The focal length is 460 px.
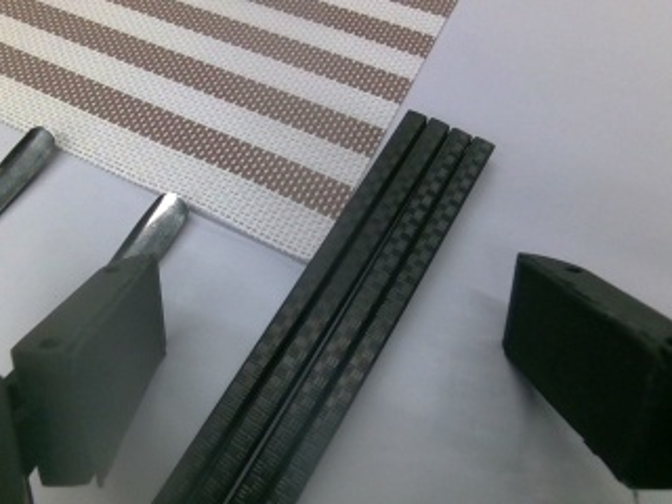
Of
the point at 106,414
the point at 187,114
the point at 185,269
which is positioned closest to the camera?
the point at 106,414

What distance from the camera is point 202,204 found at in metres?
0.117

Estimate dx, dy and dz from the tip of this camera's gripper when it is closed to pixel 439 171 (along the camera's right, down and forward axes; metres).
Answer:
(0.028, -0.027, 0.008)

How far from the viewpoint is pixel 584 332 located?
72 mm

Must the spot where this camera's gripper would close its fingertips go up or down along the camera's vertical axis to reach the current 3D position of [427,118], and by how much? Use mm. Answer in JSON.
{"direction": "up", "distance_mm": 43}

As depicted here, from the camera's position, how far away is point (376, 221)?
0.113m

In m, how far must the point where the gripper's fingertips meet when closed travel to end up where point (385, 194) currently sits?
0.026

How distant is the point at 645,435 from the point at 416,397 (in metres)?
0.043

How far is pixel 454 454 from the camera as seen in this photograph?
3.69 inches

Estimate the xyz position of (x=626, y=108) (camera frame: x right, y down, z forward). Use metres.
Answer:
(0.086, -0.043, 0.144)

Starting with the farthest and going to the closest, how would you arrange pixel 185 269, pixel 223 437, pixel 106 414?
1. pixel 185 269
2. pixel 223 437
3. pixel 106 414

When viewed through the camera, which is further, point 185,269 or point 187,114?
point 187,114

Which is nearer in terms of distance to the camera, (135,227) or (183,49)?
(135,227)

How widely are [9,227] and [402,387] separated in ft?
0.343

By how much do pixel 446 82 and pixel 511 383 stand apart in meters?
0.091

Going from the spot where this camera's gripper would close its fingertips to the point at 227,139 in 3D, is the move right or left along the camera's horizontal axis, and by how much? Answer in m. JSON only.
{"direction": "left", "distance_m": 0.029}

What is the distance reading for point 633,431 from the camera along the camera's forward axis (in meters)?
0.065

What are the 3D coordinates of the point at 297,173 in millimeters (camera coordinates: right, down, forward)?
(-11, -21, 123)

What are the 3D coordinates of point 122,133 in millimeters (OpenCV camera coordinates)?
(-62, -34, 126)

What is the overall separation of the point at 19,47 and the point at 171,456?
14.0 cm

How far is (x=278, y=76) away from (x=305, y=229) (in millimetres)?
56

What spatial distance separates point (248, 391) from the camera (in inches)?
3.62

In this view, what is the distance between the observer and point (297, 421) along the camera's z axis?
0.091 metres

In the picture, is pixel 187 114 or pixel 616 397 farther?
pixel 187 114

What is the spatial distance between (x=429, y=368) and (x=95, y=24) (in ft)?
0.501

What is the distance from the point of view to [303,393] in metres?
0.094

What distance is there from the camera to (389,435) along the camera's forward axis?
0.309 ft
